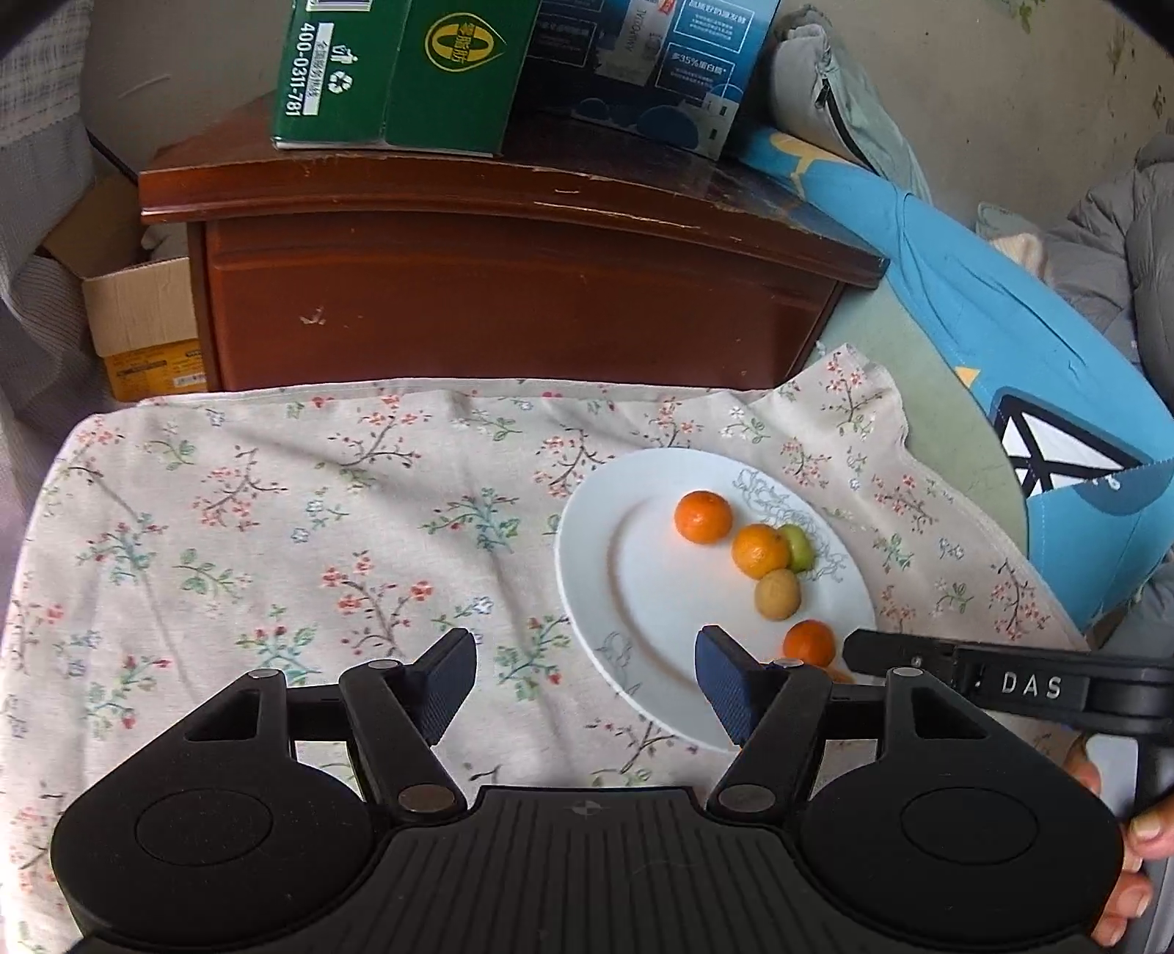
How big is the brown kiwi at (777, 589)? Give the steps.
Actual size ≈ 2.9 cm
Opposite edges: (777, 569), (777, 621)
Apparent size = 621 − 569 = 52 px
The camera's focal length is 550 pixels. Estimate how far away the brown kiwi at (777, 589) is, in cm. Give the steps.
Distance = focal length × actual size / apparent size = 550 × 2.9 / 52 = 30.7 cm
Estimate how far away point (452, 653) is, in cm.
12.6
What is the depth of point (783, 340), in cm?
40.9
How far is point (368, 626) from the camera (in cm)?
23.4
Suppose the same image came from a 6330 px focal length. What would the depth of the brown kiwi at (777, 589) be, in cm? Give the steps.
Distance = focal length × actual size / apparent size = 6330 × 2.9 / 52 = 353.0 cm
